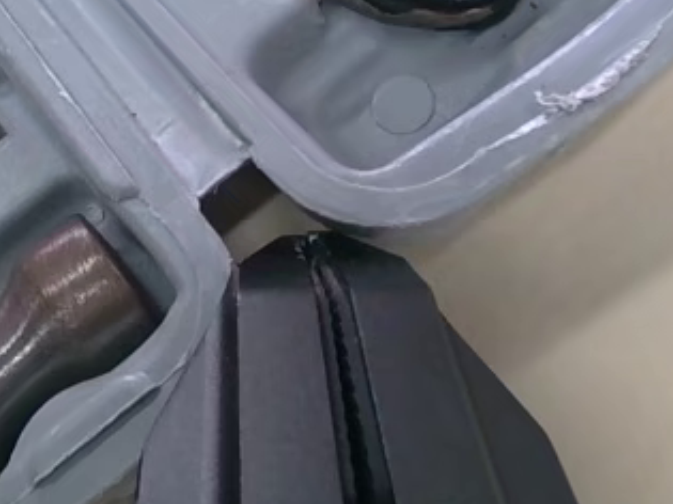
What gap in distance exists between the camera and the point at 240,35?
0.098 m

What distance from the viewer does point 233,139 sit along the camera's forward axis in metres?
0.092

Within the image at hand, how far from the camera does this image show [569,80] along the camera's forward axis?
0.280 ft

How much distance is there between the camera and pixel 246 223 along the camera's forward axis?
95 millimetres

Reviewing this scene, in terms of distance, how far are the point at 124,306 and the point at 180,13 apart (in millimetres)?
36

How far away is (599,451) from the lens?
0.098m

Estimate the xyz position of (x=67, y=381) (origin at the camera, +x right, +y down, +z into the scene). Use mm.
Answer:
(-31, 15, 94)

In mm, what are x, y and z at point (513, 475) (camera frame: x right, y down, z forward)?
(13, 16, 66)

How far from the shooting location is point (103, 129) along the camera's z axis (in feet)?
0.320

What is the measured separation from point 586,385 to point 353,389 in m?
0.041

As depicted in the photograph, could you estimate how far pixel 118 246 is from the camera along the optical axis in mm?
98

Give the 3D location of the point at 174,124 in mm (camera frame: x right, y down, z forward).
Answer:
(-19, -14, 94)

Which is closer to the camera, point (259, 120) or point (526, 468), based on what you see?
point (526, 468)

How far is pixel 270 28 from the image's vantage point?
99mm

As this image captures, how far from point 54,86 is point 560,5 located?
0.205 ft

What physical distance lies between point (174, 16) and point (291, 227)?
2.9 cm

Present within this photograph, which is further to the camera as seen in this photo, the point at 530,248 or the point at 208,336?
the point at 530,248

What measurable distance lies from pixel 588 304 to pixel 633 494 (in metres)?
0.021

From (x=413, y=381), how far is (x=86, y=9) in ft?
0.211

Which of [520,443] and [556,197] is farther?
[556,197]

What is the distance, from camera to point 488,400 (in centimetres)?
7.3
